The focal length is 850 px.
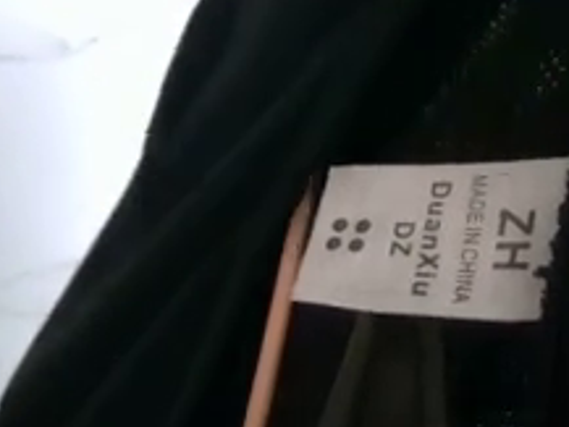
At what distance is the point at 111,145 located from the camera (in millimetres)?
1237

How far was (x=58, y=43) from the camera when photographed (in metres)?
1.260

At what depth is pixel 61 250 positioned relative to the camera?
1158 millimetres

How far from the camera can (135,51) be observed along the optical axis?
1.301 m

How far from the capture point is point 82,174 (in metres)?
1.206

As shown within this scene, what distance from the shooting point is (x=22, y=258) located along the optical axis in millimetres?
1137
